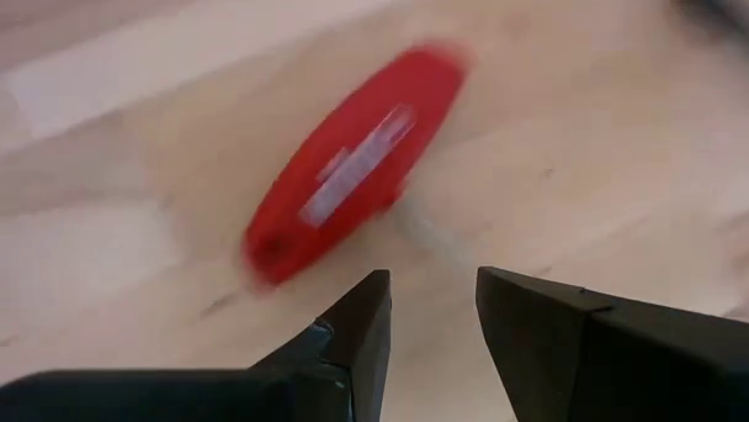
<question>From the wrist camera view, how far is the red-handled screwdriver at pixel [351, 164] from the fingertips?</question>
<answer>Looks like 4.0 centimeters.</answer>
